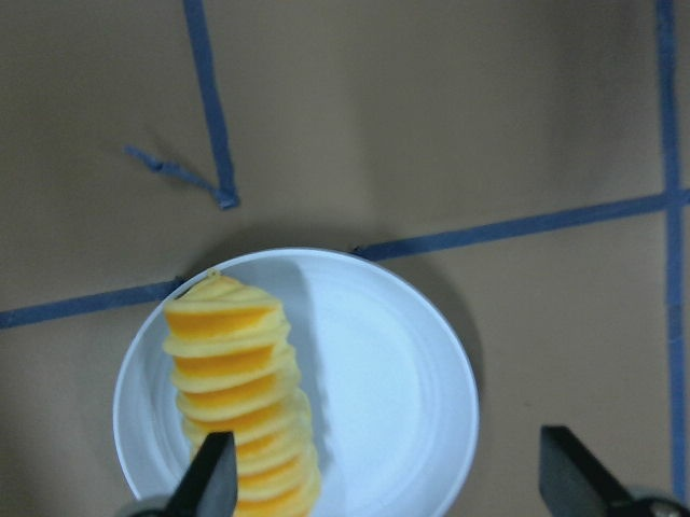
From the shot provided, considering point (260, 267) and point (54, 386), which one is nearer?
point (260, 267)

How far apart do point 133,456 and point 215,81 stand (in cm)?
20.8

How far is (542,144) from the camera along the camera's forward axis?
10.79 inches

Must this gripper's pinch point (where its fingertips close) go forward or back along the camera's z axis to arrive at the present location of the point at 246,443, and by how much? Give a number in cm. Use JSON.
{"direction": "forward", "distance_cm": 9.0}

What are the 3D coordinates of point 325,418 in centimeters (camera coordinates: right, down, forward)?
(-1.3, 9.6, 29.9)

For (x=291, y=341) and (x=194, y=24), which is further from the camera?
(x=291, y=341)

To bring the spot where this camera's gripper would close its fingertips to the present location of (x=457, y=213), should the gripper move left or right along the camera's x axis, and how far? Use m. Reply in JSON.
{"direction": "right", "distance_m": 0.050}

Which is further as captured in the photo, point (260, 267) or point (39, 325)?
point (39, 325)

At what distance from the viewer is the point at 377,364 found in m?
0.294

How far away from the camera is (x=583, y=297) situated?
0.292 meters

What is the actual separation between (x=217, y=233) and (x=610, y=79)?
0.752 ft

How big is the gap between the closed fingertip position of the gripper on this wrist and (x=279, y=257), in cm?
12.3

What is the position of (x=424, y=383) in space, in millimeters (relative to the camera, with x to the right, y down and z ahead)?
(45, 74, 294)

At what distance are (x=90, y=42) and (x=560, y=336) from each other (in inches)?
12.00

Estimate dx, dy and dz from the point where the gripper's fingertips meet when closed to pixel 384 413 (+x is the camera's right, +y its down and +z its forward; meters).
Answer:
(0.010, 0.035, 0.141)

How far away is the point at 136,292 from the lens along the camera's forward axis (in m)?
0.283

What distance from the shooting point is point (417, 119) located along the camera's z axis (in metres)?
0.269

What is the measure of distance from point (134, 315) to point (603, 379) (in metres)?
0.280

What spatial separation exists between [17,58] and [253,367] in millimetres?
201

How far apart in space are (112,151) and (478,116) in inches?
7.74

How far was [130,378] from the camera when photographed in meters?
0.267

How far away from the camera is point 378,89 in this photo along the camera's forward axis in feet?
0.872

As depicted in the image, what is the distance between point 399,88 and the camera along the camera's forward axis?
26.6cm

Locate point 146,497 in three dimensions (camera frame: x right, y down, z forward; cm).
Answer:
(-11.2, 13.3, 27.8)

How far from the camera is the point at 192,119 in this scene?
266 mm
